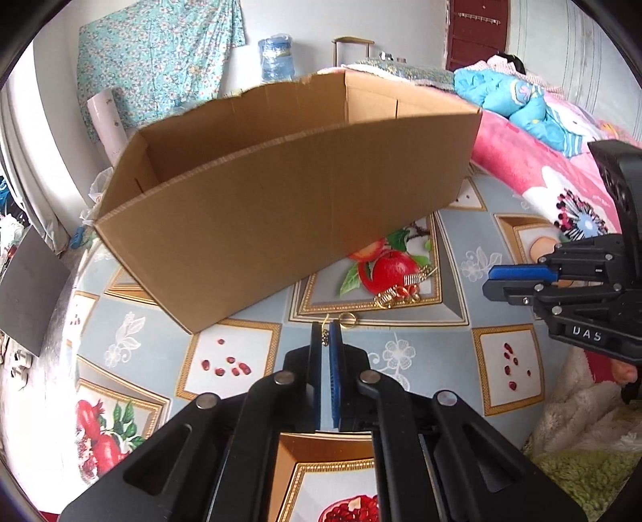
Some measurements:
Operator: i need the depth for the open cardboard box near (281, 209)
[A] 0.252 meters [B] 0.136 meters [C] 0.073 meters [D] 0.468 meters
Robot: B
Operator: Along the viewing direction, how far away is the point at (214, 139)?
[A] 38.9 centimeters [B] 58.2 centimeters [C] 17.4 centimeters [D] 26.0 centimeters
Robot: D
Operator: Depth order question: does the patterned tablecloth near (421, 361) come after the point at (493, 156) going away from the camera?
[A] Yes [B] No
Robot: B
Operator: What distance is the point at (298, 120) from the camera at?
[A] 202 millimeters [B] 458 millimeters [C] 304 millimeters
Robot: C
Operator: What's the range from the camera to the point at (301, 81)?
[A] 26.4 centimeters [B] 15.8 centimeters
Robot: A
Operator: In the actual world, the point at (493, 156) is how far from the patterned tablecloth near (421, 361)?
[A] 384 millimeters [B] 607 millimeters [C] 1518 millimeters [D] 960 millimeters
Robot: A
